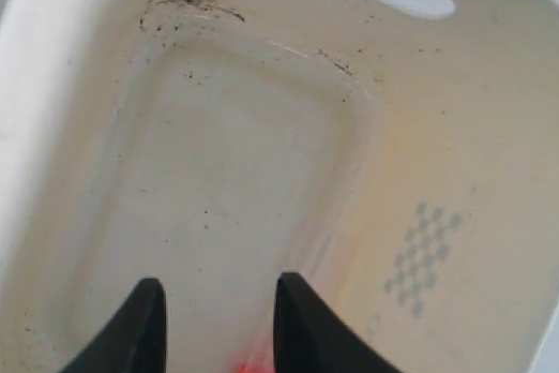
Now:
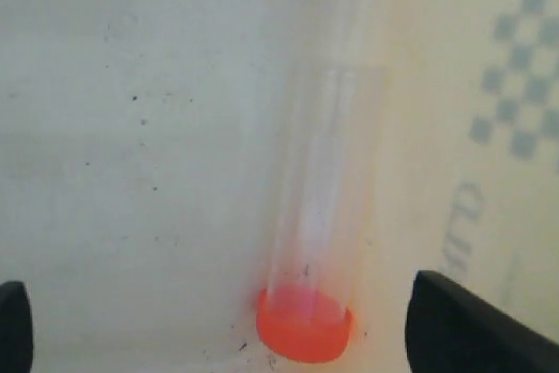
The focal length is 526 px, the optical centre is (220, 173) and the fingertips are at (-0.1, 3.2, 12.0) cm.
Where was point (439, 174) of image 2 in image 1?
[365, 308]
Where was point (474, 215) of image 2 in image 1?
[374, 335]
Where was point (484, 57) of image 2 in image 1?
[398, 247]
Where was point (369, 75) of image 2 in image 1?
[347, 241]
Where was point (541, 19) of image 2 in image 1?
[424, 234]
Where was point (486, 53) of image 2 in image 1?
[399, 245]
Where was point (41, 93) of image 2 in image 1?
[157, 194]
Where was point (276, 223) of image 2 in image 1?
[264, 319]
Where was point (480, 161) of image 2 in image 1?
[384, 303]
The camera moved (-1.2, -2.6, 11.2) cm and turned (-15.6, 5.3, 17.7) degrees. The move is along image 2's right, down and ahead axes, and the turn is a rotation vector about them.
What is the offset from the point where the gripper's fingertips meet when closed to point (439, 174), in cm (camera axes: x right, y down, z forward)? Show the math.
In image 1: (365, 308)
Lens distortion: small
With the camera's turn undone = (365, 308) rotated by (15.6, -5.3, -17.7) degrees = (323, 122)
Parallax in x = 323 - 439 = -116 px
Pixels from centre = 323 - 220 = 103 px
Depth = (focal length × move right - pixels from centre × move ahead) / parallax = (526 × (-1.2) - 103 × 11.2) / (-116) = (-631.2 - 1153.6) / (-116) = -1784.8 / (-116) = 15.4 cm
Right of the camera = (x - centre x) × depth / focal length = (439 - 220) × 15.4 / 526 = 6.4 cm
Down from the camera = (y - centre y) × depth / focal length = (174 - 173) × 15.4 / 526 = 0.0 cm
Offset = (right, down, depth) - fingertips = (6.4, 0.0, 15.4) - (-0.1, 3.2, 12.0) = (6.5, -3.2, 3.4) cm
Would closing now pinch that exact spot? no
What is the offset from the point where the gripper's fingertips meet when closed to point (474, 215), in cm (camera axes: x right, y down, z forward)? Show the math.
In image 1: (374, 335)
Lens distortion: small
With the camera's turn undone = (374, 335) rotated by (15.6, -5.3, -17.7) degrees = (337, 144)
Parallax in x = 337 - 474 = -137 px
Pixels from centre = 337 - 220 = 117 px
Depth = (focal length × move right - pixels from centre × move ahead) / parallax = (526 × (-1.2) - 117 × 11.2) / (-137) = (-631.2 - 1310.4) / (-137) = -1941.6 / (-137) = 14.2 cm
Right of the camera = (x - centre x) × depth / focal length = (474 - 220) × 14.2 / 526 = 6.9 cm
Down from the camera = (y - centre y) × depth / focal length = (215 - 173) × 14.2 / 526 = 1.1 cm
Offset = (right, down, depth) - fingertips = (6.9, 1.1, 14.2) - (-0.1, 3.2, 12.0) = (7.0, -2.1, 2.2) cm
Would closing now pinch that exact spot? no
